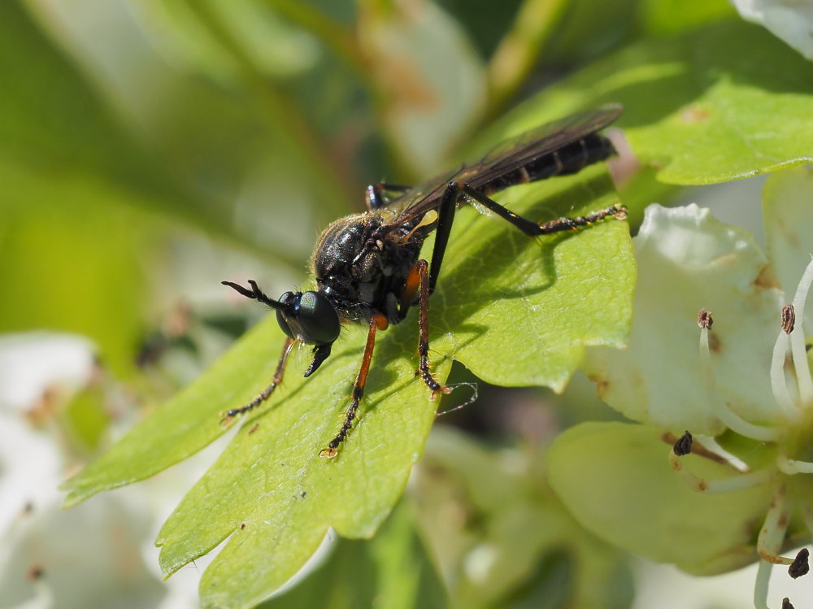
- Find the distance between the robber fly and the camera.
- Looks like 1.8 in.
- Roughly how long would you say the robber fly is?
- About 0.6 in.
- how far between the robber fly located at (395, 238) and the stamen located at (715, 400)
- Straight line: 0.4 in.
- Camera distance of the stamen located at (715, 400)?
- Estimated at 1.6 in.
